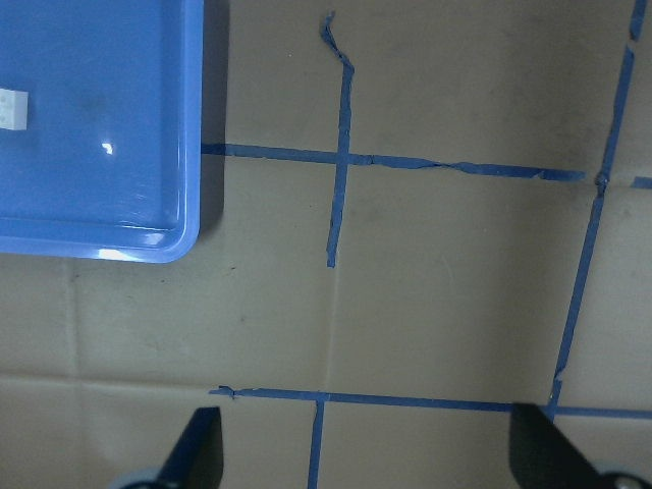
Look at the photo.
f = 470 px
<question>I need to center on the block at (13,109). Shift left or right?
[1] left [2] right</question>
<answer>[1]</answer>
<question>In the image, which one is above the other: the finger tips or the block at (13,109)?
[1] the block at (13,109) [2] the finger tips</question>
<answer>[1]</answer>
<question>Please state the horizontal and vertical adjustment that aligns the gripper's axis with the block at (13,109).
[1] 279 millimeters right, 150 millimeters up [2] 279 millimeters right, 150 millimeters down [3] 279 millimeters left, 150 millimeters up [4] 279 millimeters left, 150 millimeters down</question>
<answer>[3]</answer>
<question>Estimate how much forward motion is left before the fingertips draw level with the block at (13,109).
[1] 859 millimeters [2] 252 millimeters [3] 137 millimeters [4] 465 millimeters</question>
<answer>[2]</answer>
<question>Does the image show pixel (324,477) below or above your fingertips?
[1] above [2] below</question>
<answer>[2]</answer>
